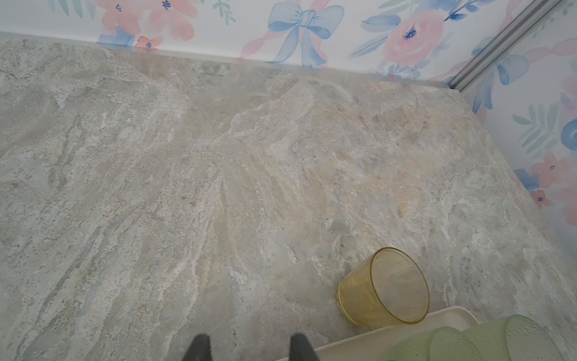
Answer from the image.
[request] How far are the spot at column 363, row 309 and the spot at column 284, row 312 from each other?
A. 3 cm B. 15 cm C. 9 cm D. 5 cm
[reply] C.
[request] What depth would a depth sensor at the camera report for the spot at column 576, row 135?
A. 132 cm B. 68 cm C. 36 cm
[reply] B.
[request] Say how far the spot at column 16, row 45 is from the spot at column 576, row 135.
A. 99 cm B. 182 cm
[reply] A.
[request] distance from camera to the spot at column 183, row 235?
A. 34 cm B. 20 cm
[reply] A.
[request] how far apart the spot at column 195, row 189 and the spot at column 522, row 292
A. 13 cm B. 7 cm C. 54 cm D. 27 cm
[reply] C.
[request] How far from the camera would you say the spot at column 522, row 292 is?
A. 54 cm B. 34 cm
[reply] A.
[request] The spot at column 195, row 189 is how far from the camera?
A. 4 cm B. 37 cm C. 18 cm D. 9 cm
[reply] B.
